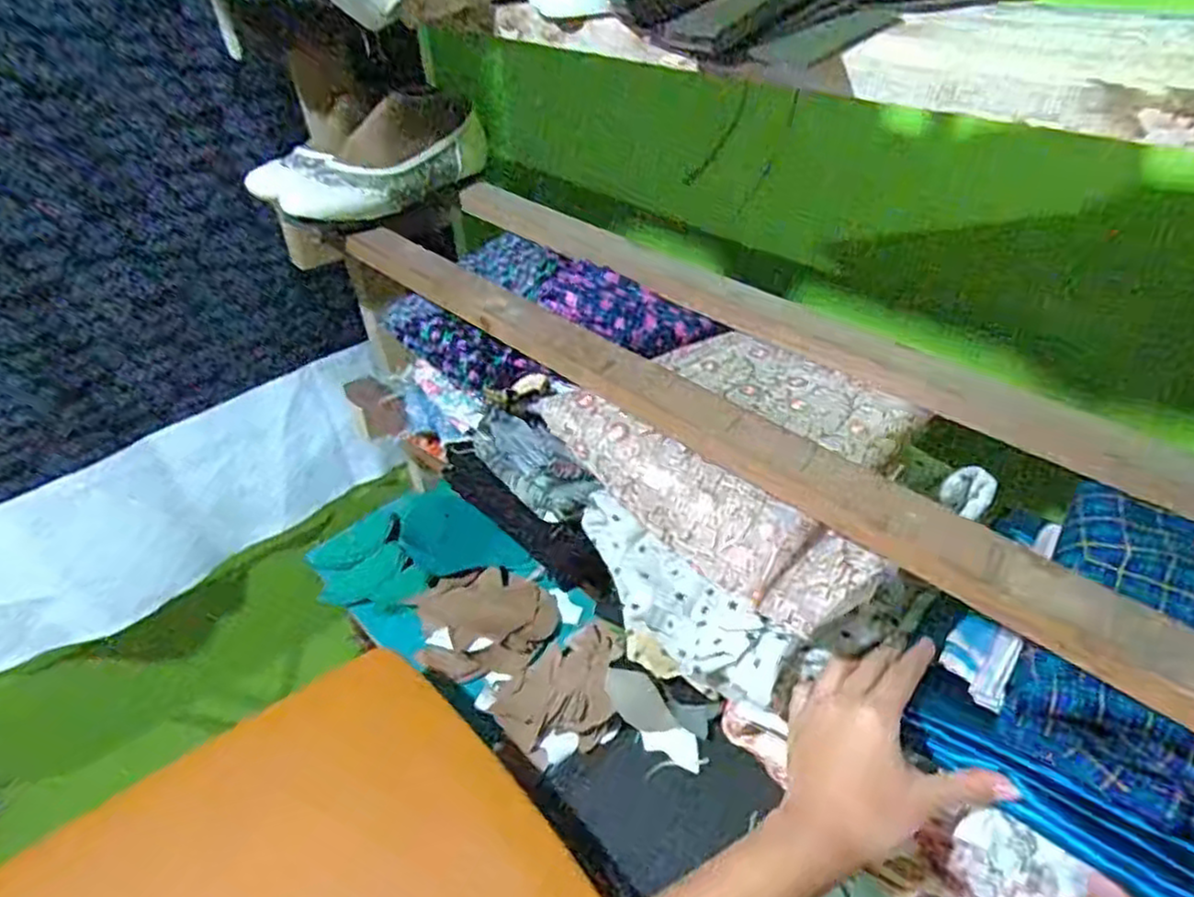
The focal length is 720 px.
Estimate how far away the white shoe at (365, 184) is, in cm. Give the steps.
Edge pixels: (281, 211), (477, 114)
Actual size across the view ~ 22.4 cm
Apparent size = sqrt((477 - 281)**2 + (211 - 114)**2) = 219 px
Distance = focal length * actual size / apparent size = 720 * 22.4 / 219 = 73.6 cm
